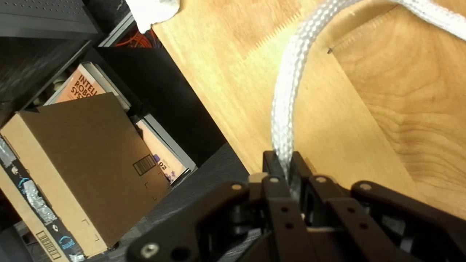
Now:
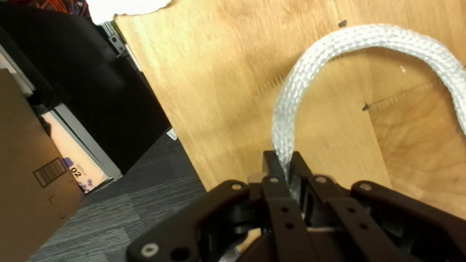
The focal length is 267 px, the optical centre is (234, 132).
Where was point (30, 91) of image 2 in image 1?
[127, 107]
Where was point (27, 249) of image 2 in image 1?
[132, 219]
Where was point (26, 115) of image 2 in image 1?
[125, 124]
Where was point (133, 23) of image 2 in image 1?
[162, 27]
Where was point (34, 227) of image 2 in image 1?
[135, 204]
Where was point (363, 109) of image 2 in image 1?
[328, 52]
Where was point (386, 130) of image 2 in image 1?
[352, 66]
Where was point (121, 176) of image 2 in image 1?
[196, 168]
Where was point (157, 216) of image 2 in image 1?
hidden
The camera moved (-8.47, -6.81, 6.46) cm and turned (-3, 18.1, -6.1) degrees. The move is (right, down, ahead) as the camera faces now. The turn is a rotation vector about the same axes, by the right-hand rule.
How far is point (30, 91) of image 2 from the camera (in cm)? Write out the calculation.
In image 1: (127, 107)
Lens distortion: small
Without the rotation = (127, 107) rotated by (3, -18.1, 6.1) degrees = (14, 67)
Disparity in y = 67 - 91 = -24 px
Pixels from centre = 67 - 132 = -65 px
Depth = (focal length * move down - pixels from centre * move ahead) / disparity = (267 * (-6.81) - (-65) * 6.46) / (-24) = (-1818.27 - (-419.9)) / (-24) = -1398.37 / (-24) = 58.3 cm
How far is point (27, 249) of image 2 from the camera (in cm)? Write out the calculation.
In image 1: (132, 219)
Lens distortion: small
Without the rotation = (132, 219) rotated by (3, -18.1, 6.1) degrees = (10, 201)
Disparity in y = 201 - 249 = -48 px
Pixels from centre = 201 - 132 = 69 px
Depth = (focal length * move down - pixels from centre * move ahead) / disparity = (267 * (-6.81) - 69 * 6.46) / (-48) = (-1818.27 - 445.74) / (-48) = -2264.01 / (-48) = 47.2 cm
